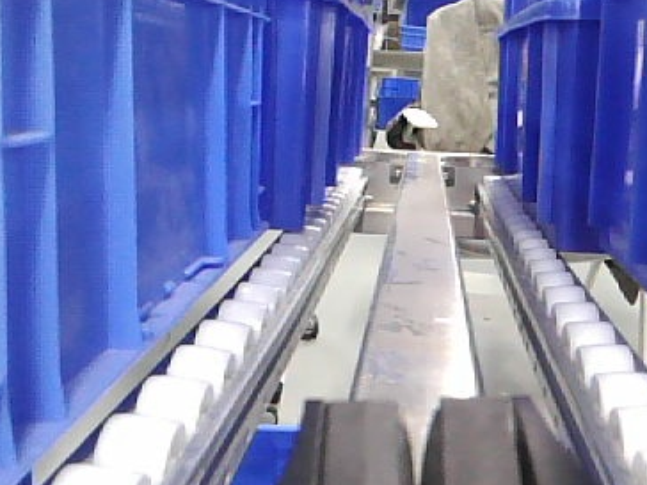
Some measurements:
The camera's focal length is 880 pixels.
Between the surface at 201,22 and the steel strip at 422,267, the object deeper in the scene is the steel strip at 422,267.
Depth-wise, of the surface at 205,393 and the surface at 283,233, the nearer is the surface at 205,393.
The surface at 454,446 and the steel strip at 422,267 are 46 centimeters apart.
Of the surface at 143,393 and the surface at 454,446, the more remote from the camera is the surface at 143,393.
The z-distance from the camera to the surface at 34,471 is 26 centimeters.
The depth of the surface at 591,89 is 55 centimeters.
